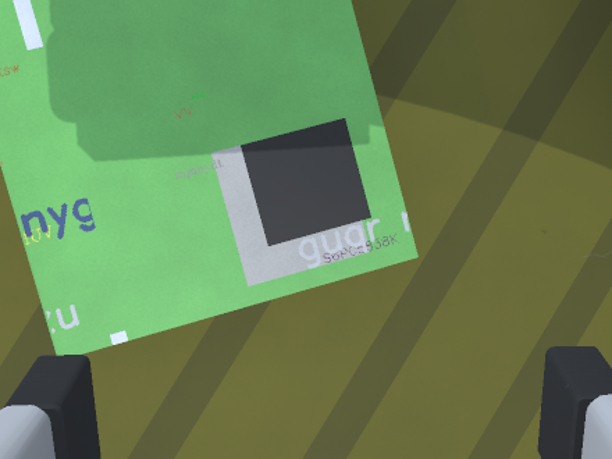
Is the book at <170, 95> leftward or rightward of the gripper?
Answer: left
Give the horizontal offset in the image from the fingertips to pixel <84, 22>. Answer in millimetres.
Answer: left by 77
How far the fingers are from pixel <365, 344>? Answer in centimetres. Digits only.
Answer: 18.5
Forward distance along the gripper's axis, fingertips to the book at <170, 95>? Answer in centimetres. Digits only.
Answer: 15.3
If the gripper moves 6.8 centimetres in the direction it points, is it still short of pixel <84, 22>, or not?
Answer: Yes.
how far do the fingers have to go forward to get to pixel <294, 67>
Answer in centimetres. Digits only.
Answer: 16.1
